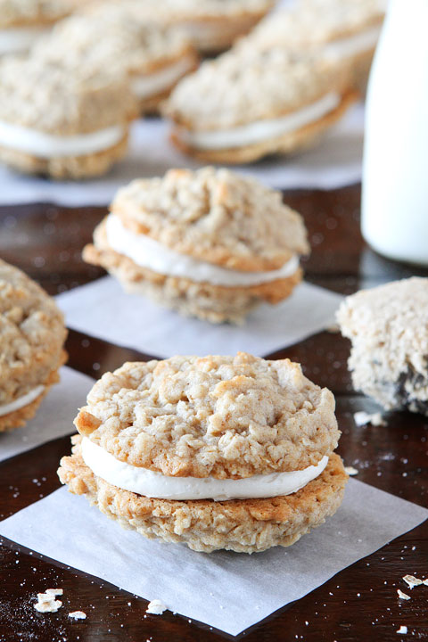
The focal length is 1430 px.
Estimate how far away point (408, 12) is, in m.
0.524
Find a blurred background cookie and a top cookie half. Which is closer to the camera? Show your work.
Blurred background cookie: pixel (201, 242), depth ~ 48.6 cm
Top cookie half: pixel (210, 417), depth ~ 36.2 cm
Depths: 36.2 < 48.6
Closer to the camera: top cookie half
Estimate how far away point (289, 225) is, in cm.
51.6
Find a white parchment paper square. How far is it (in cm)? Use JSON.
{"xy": [193, 333], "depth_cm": 51.0}
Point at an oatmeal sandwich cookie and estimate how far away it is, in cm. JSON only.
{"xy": [210, 452], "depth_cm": 35.5}
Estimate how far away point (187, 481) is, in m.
0.356
